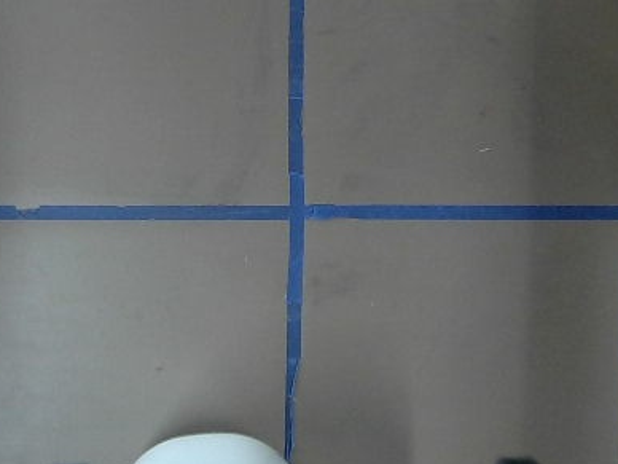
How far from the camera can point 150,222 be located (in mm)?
489

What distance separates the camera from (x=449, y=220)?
0.508 metres

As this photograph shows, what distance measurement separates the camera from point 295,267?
503 mm

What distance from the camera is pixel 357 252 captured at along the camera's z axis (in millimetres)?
505

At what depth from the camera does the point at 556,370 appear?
52.8cm

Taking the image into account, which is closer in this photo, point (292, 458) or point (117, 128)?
point (117, 128)

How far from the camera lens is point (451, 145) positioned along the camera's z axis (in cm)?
50.1

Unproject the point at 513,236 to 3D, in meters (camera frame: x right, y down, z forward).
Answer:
(0.136, 0.003, 0.513)

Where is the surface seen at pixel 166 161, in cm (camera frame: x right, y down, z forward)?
(-9.5, -4.7, 48.5)

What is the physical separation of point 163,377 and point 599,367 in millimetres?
299

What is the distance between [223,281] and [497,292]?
185 millimetres

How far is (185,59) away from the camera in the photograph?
47.7cm

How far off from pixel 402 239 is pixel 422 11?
0.491 ft

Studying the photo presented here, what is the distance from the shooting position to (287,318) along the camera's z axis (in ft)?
1.663

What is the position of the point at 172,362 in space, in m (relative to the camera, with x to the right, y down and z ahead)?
(-0.093, 0.090, 0.504)

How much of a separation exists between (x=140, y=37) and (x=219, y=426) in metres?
0.269

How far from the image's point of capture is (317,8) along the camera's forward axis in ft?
1.578

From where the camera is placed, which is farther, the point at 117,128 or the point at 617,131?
the point at 617,131

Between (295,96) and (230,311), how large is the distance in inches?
5.94

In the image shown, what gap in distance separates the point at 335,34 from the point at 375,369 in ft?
0.744

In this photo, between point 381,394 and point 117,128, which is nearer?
point 117,128
